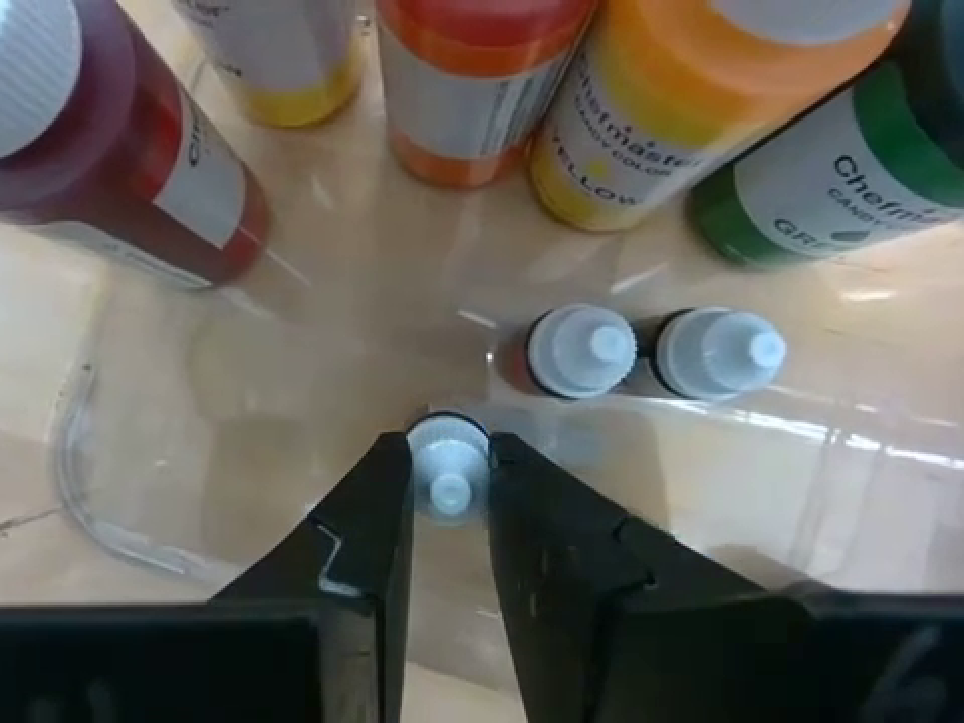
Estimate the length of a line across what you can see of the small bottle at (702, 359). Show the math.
True size ≈ 1.7 cm
Endpoints: (699, 400), (706, 310)
Size in pixels = √((706 − 699)² + (400 − 310)²) = 90 px
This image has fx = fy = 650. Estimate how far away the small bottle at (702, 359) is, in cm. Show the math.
Depth = focal length × true size / size in pixels = 650 × 1.7 / 90 = 12.3 cm
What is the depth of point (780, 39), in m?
0.075
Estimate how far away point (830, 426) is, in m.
0.157
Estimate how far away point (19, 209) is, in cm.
8.8
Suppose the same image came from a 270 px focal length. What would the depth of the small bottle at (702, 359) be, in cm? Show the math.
Depth = focal length × true size / size in pixels = 270 × 1.7 / 90 = 5.1 cm
